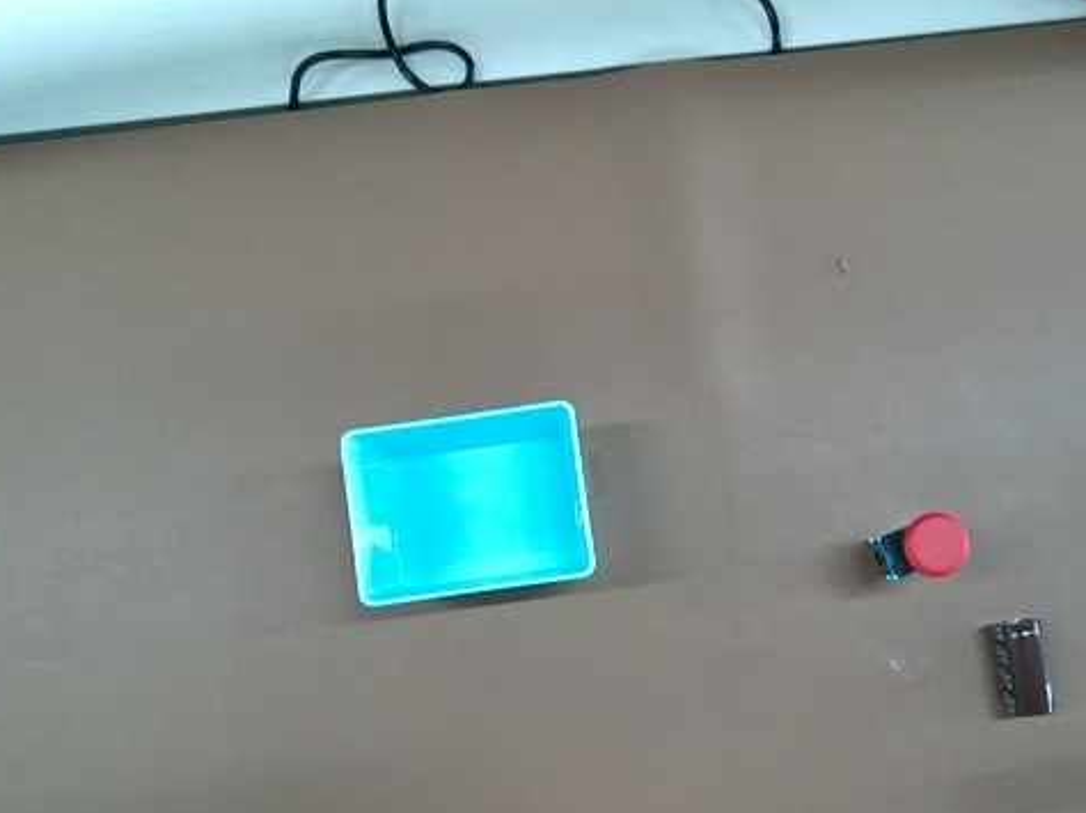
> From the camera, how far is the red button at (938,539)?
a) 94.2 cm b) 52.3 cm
b)
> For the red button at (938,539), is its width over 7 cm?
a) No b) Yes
a)
